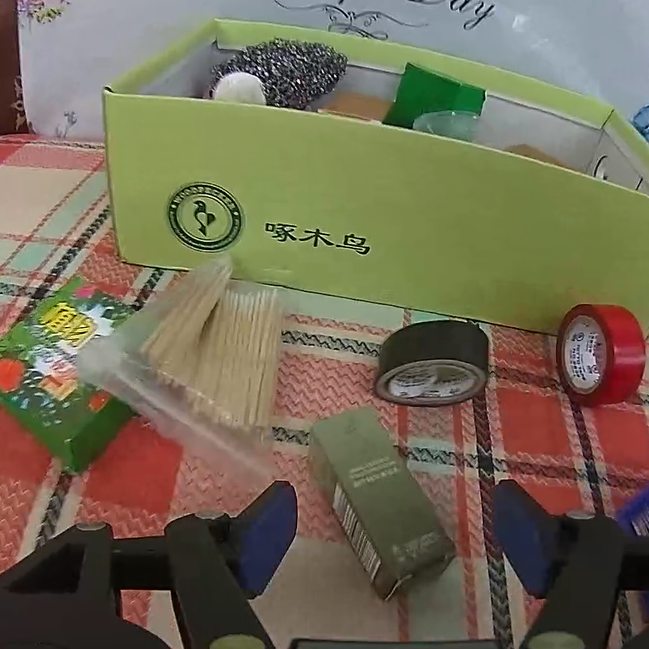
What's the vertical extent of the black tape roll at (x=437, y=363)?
around 1.2 inches
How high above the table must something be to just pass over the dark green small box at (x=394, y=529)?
around 1.0 inches
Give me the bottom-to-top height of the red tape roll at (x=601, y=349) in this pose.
around 1.7 inches
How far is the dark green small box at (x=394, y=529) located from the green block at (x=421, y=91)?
around 10.1 inches
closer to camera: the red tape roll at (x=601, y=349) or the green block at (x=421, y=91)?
the red tape roll
